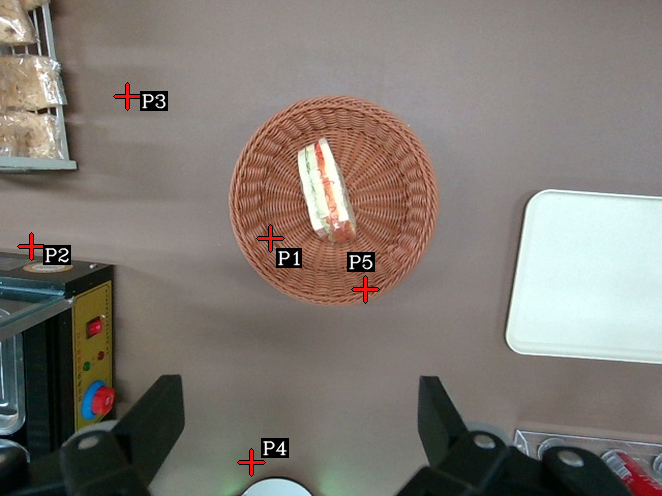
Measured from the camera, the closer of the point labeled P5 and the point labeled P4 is the point labeled P5.
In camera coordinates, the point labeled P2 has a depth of 65.0 cm.
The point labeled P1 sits 61.9 cm from the camera.
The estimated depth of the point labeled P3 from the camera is 59.9 cm.
